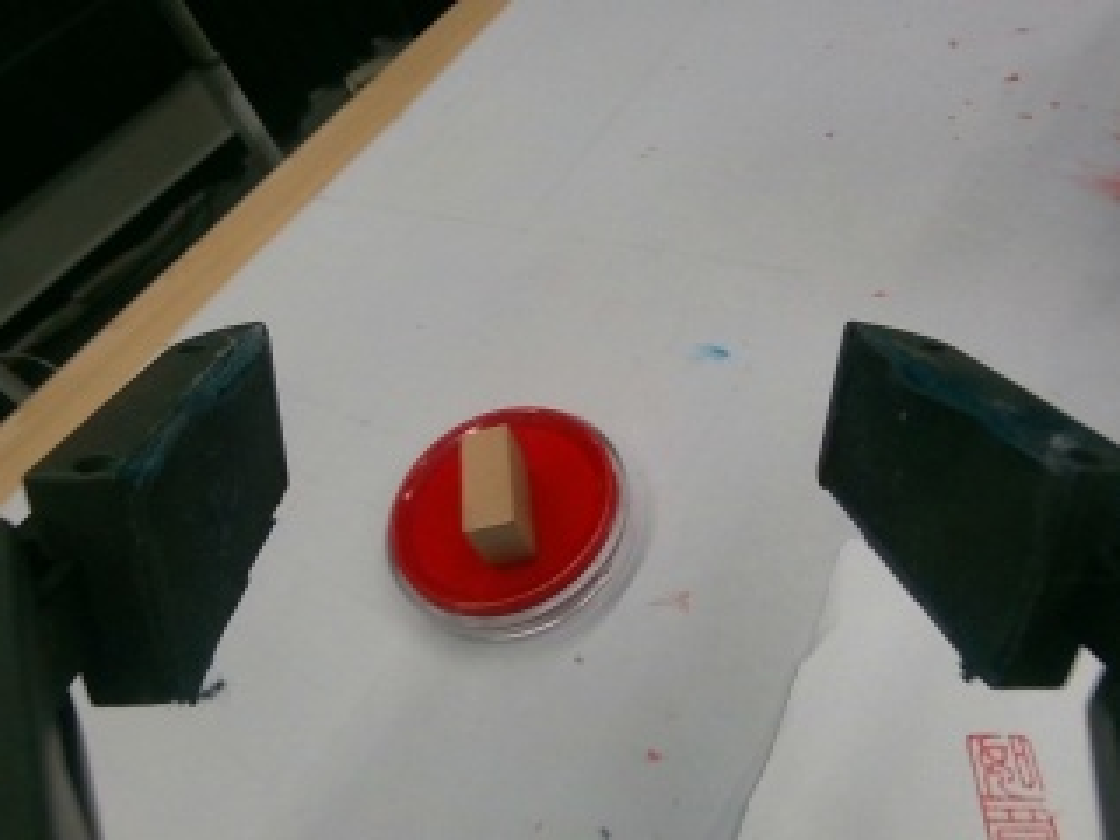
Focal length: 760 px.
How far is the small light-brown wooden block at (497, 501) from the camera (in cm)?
22.3
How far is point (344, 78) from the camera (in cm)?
185.1
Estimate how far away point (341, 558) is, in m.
0.267
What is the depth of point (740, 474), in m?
0.237
